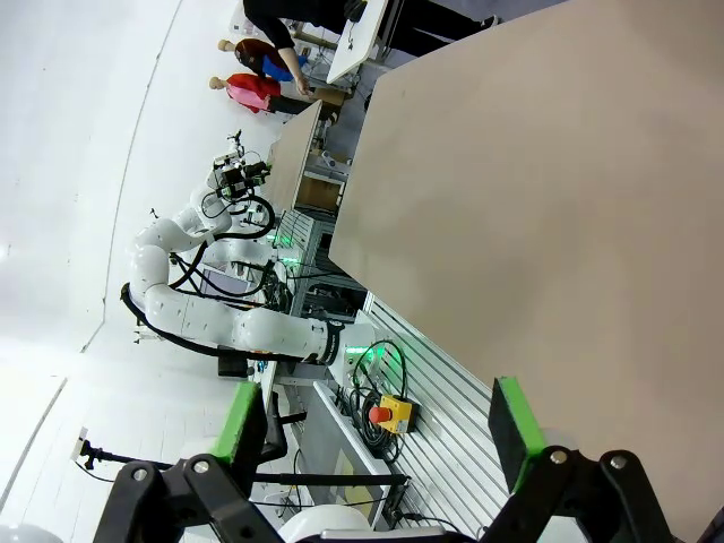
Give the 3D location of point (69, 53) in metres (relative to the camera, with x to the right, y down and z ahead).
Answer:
(-3.649, -2.770, 3.625)

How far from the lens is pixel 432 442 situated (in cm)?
83.9

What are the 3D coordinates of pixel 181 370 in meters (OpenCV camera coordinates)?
(-2.104, 1.078, 4.371)

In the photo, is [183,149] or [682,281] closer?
[682,281]

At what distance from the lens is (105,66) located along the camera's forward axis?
12.845ft

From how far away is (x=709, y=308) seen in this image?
10.99 inches

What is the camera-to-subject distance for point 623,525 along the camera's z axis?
68 millimetres

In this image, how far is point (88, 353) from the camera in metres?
3.809

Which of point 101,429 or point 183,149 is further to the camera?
point 183,149

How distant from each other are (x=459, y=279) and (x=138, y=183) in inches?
195.07

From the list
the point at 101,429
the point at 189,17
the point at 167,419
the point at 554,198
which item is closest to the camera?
the point at 554,198

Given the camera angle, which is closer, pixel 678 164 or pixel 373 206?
pixel 678 164

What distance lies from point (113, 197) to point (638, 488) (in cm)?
538.6

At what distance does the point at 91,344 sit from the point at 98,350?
180 mm

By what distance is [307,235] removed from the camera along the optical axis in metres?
2.189

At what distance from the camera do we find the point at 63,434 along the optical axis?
2487mm

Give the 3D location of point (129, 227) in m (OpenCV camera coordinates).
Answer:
(-2.903, -0.609, 4.527)

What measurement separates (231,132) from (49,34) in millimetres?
2960

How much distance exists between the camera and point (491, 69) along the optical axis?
65.4 centimetres

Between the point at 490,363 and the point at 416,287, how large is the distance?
0.252 meters

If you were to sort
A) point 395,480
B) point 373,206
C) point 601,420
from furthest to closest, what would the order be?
1. point 373,206
2. point 395,480
3. point 601,420

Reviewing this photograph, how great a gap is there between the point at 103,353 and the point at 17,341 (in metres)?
1.064

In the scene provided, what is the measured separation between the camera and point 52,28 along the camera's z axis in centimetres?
340.2
